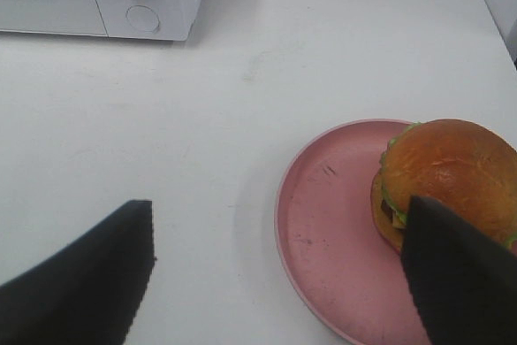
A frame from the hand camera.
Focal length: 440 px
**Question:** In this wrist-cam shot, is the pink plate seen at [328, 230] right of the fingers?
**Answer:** Yes.

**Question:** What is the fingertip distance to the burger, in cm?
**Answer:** 20.0cm.

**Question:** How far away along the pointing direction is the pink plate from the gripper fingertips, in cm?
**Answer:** 20.9cm.

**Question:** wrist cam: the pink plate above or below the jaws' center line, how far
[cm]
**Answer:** 15.0cm down.

